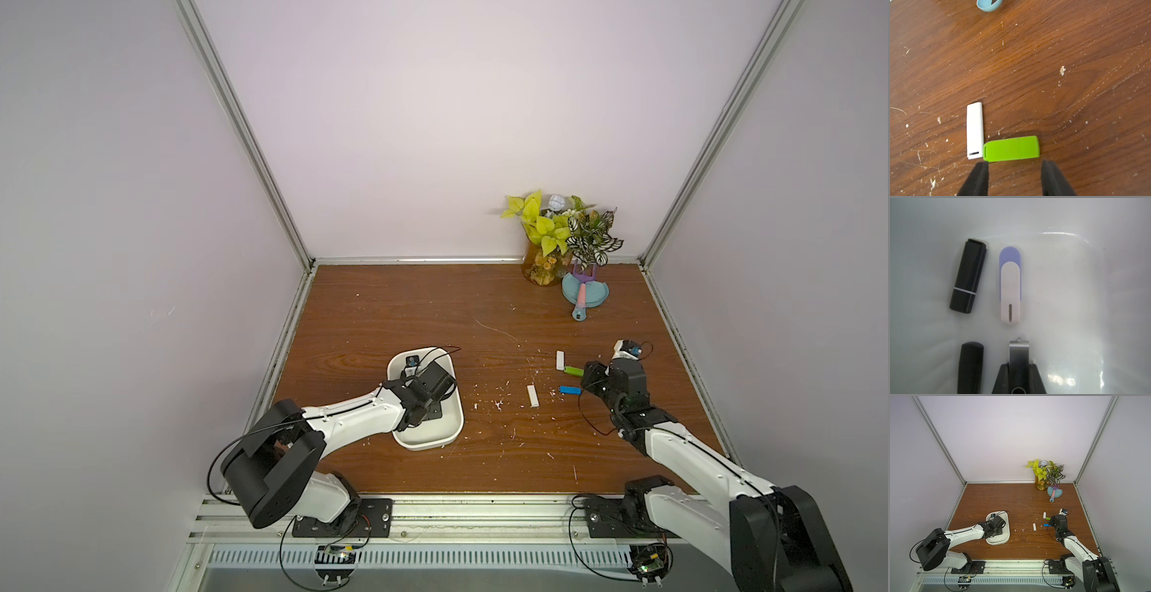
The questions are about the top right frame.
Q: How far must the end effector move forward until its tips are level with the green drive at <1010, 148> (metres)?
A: roughly 0.056 m
